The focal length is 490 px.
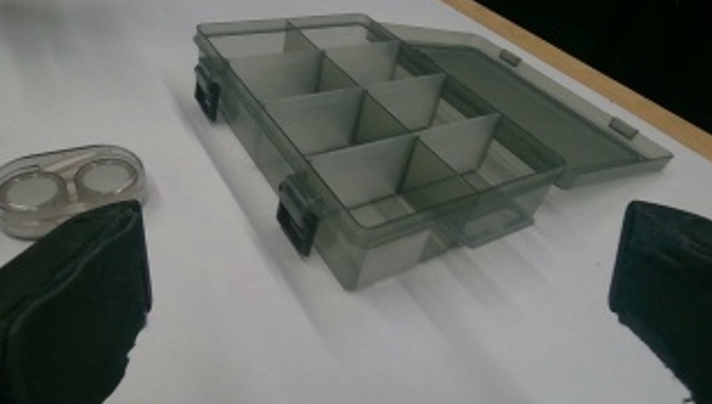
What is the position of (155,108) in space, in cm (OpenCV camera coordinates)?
(-12.5, -5.8, 29.5)

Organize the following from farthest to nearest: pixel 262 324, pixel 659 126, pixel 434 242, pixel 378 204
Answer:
pixel 659 126, pixel 378 204, pixel 434 242, pixel 262 324

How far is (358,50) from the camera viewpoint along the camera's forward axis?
0.313 metres

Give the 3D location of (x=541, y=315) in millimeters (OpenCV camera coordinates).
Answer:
(85, 52, 228)

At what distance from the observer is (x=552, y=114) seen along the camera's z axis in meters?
0.372

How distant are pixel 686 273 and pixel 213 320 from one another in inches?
6.53

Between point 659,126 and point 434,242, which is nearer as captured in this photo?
point 434,242

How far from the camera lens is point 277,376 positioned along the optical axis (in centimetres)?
18.3

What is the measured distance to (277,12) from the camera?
44.1cm

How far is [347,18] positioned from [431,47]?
8.7 centimetres

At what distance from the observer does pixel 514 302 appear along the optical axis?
0.757ft

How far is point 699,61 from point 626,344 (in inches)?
56.30

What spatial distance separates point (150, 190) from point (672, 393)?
0.832 ft

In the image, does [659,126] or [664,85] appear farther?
[664,85]

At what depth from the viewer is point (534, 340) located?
217 millimetres

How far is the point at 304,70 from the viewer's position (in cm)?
30.0

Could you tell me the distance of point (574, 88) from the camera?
1.411 ft

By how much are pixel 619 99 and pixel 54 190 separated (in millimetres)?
448

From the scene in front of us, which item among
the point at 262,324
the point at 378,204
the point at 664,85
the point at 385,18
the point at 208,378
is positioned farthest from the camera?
the point at 664,85

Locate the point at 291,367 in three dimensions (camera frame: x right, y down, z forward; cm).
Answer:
(-2.5, 6.3, 18.6)

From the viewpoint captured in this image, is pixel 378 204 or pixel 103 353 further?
pixel 378 204

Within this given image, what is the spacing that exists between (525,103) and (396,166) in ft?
0.582

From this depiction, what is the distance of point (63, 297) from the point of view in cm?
6.2
